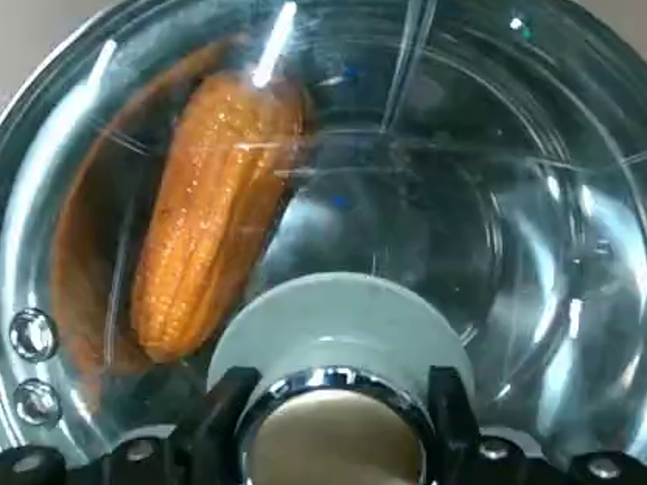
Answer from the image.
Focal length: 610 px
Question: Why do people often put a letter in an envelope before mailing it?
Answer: To keep it private and protect it on the way.

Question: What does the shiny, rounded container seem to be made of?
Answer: Metal

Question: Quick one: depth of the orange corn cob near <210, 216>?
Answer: About 233 millimetres.

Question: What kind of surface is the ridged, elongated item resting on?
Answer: The shiny inside of a pot

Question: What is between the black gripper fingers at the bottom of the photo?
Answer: A round knob with a shiny rim

